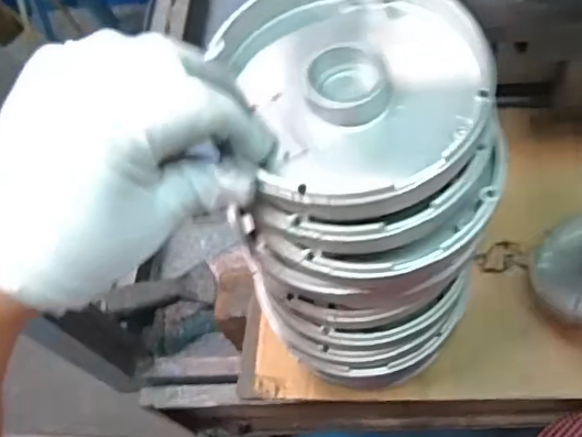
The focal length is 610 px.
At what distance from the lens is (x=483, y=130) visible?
11.50 inches

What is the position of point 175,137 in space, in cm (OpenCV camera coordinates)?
(-4.3, -3.0, 27.2)

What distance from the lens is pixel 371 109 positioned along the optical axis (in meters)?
0.317

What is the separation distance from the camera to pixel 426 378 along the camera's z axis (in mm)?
475

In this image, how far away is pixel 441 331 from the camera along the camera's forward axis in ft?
1.299

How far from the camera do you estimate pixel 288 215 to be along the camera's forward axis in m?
0.300

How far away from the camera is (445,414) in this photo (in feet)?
2.280

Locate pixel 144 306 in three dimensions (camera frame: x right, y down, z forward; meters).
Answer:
(-0.145, 0.097, 0.676)

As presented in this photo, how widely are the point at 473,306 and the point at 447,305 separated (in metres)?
0.133

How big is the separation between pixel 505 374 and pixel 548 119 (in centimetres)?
26.7

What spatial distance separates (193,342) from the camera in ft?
2.308

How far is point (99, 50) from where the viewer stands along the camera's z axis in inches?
11.59

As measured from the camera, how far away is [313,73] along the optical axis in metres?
0.317

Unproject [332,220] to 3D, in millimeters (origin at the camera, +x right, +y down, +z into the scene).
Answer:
(22, 3, 295)

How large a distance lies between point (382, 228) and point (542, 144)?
0.370m
